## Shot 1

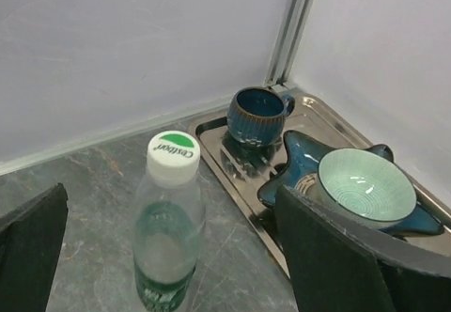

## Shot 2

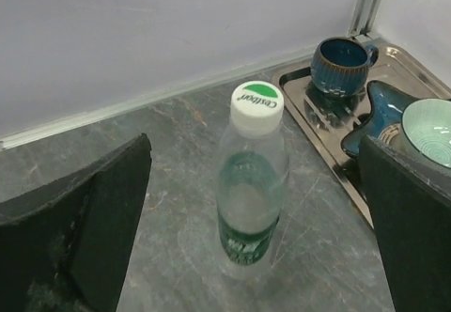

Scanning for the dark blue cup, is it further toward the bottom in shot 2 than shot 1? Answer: no
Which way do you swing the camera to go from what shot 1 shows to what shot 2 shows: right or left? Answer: left
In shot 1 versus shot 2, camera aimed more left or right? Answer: right
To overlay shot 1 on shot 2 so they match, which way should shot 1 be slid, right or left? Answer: right
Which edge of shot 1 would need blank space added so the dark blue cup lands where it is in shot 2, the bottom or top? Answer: bottom
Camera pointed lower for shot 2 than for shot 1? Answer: yes
